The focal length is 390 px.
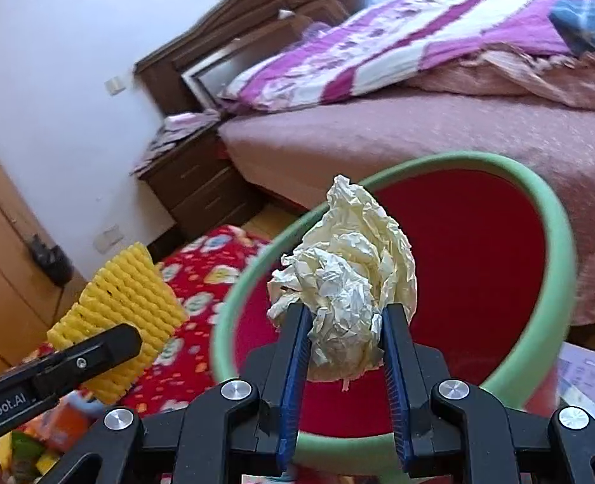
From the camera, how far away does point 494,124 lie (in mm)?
557

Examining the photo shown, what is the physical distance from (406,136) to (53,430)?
28.46 inches

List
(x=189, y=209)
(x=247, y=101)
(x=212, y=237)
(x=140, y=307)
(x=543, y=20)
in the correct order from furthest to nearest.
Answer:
1. (x=189, y=209)
2. (x=247, y=101)
3. (x=543, y=20)
4. (x=212, y=237)
5. (x=140, y=307)

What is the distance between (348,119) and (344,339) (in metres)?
0.933

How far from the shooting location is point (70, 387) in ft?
0.467

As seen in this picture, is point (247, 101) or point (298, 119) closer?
point (298, 119)

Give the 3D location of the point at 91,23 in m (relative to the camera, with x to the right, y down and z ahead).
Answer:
(-1.148, -1.121, 1.650)

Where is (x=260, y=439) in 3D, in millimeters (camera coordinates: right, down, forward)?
(-8, 39, 71)

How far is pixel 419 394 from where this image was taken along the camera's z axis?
7.5 cm

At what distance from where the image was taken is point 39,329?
3.816 feet

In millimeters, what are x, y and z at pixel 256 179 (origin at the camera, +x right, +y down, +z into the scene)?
(-181, -268, 1682)

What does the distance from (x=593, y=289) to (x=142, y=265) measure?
0.541 m

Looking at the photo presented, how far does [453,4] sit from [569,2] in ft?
4.227

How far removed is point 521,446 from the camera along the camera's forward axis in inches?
2.34

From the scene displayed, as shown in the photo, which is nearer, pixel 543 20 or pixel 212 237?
pixel 212 237

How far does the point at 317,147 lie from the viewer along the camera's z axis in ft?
3.268

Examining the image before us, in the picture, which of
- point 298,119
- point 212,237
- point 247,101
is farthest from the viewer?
point 247,101

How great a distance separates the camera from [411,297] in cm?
12.5

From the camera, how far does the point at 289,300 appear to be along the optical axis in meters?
0.120

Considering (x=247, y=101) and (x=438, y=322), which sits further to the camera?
(x=247, y=101)

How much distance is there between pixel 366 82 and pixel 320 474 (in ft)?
3.292

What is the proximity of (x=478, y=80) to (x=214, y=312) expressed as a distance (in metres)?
0.625

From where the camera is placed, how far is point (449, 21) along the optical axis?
3.918ft
